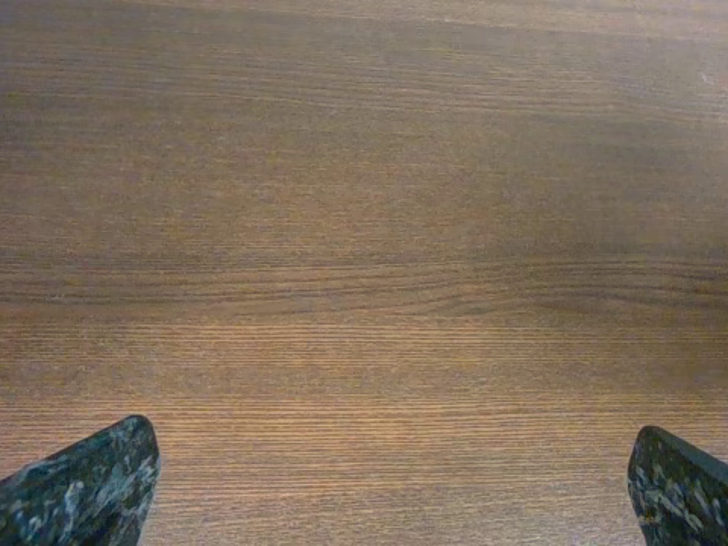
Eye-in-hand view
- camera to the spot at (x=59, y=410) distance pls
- Estimated at 27.5 centimeters.
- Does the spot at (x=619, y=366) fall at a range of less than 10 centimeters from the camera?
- No.
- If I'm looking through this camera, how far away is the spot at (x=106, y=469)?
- The spot at (x=106, y=469) sits about 8.1 centimeters away.
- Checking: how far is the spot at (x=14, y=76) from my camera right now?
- About 37.9 centimeters from the camera.
